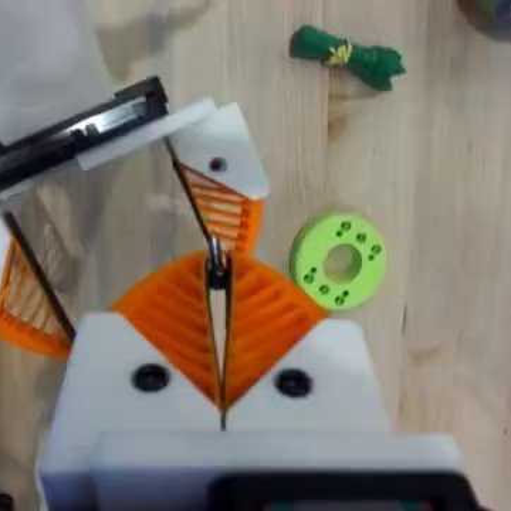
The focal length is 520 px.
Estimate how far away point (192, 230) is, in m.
0.459
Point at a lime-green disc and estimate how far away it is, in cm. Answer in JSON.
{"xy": [342, 234], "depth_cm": 46.7}
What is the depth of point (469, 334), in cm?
53.8
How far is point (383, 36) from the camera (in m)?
0.461
